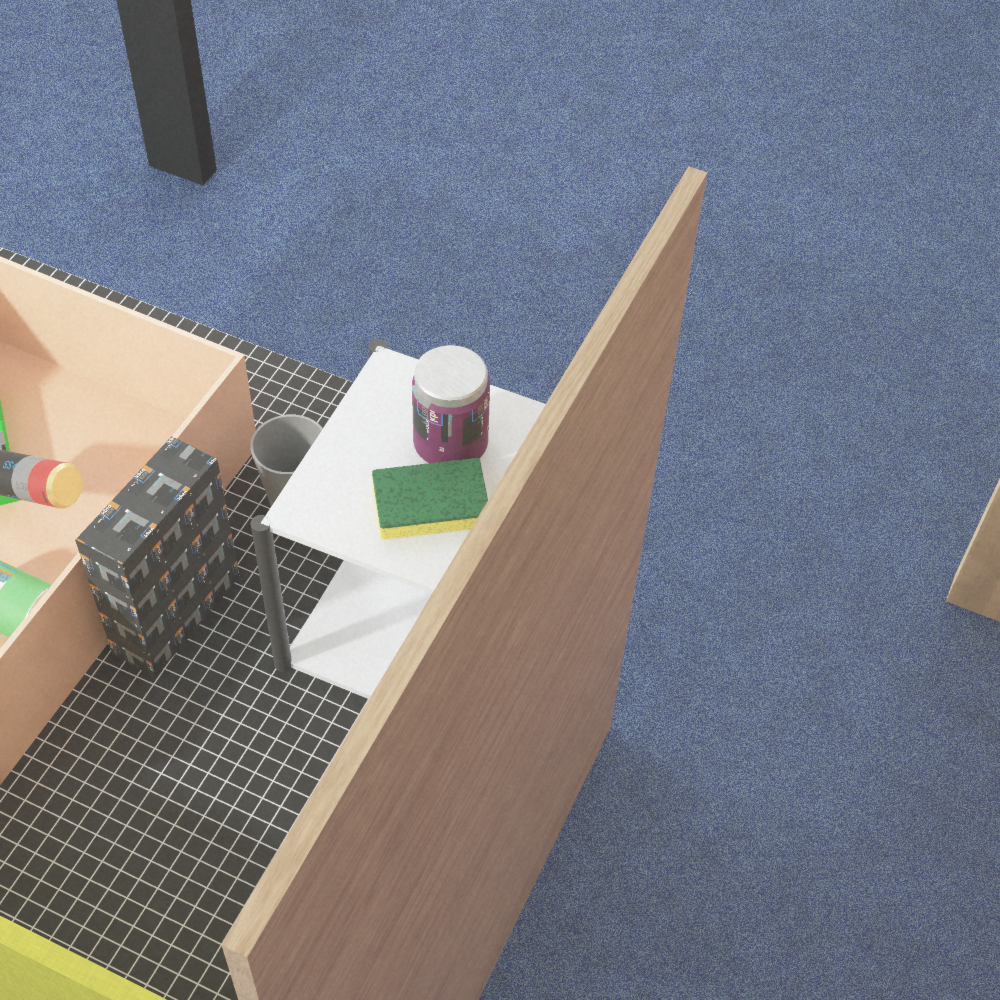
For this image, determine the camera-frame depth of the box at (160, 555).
Around 1.65 m.
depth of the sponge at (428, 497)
1.56 m, roughly.
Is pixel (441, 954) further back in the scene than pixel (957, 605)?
no
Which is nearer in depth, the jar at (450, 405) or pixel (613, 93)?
The jar at (450, 405) is nearer the lens.
